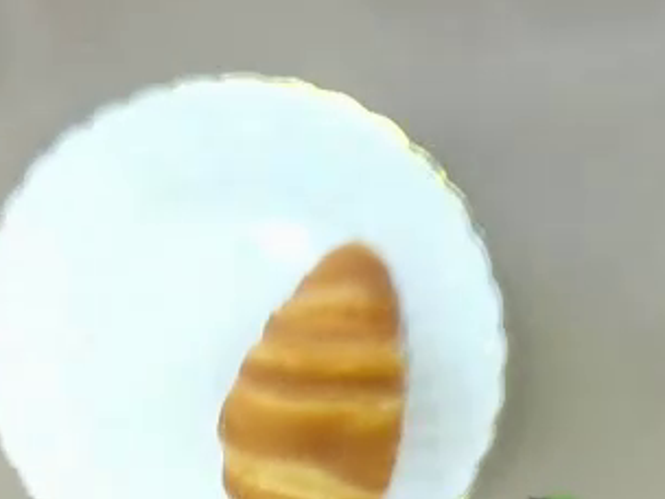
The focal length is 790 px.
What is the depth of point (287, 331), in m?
0.29
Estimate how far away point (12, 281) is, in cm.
32.2
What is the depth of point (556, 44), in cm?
27.8
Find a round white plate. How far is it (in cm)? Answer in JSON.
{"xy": [119, 272], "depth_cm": 31.7}
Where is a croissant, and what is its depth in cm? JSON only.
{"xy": [318, 421], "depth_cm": 27.5}
